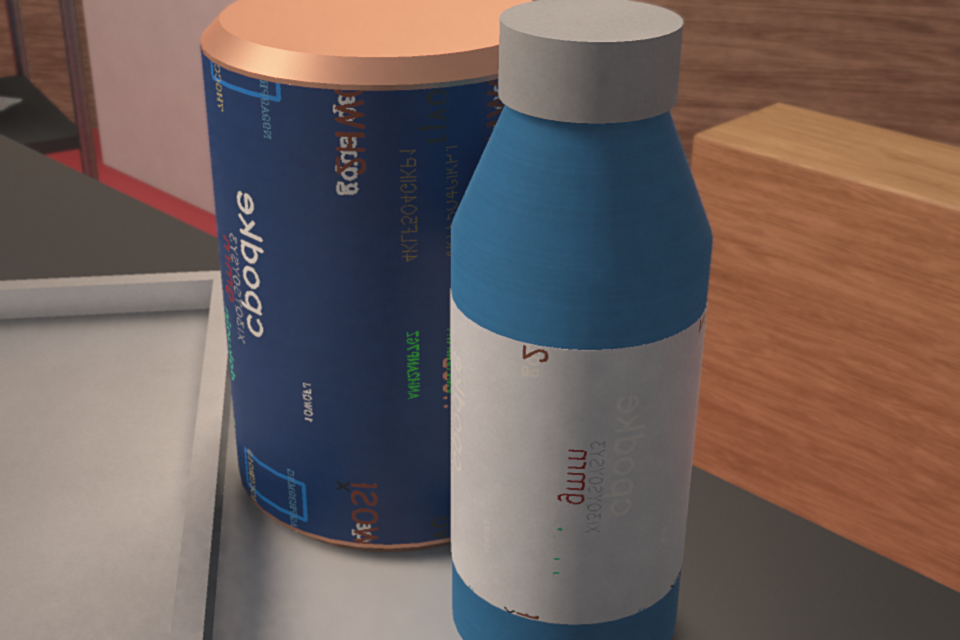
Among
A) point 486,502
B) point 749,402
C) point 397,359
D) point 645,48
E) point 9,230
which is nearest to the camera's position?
point 645,48

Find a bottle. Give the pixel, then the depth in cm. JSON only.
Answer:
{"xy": [577, 333], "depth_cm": 21.3}

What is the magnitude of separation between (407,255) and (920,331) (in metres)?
1.37

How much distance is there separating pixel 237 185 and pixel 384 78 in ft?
0.13

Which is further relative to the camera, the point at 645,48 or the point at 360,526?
the point at 360,526

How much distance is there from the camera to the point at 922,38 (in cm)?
265.7

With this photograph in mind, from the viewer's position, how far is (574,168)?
0.682ft

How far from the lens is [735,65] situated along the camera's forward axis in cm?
277.2

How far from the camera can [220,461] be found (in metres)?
0.30

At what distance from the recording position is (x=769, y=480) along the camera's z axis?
5.724 feet

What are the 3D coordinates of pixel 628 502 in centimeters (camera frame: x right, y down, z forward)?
(2.6, 3.2, 23.0)

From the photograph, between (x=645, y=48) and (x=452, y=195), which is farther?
(x=452, y=195)

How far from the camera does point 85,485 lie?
0.30 m

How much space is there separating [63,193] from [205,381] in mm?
181

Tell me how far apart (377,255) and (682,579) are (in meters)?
0.10

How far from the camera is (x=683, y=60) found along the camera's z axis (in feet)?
9.16

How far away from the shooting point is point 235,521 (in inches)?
11.56

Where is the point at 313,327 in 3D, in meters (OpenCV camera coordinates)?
(-0.033, 0.001, 0.257)
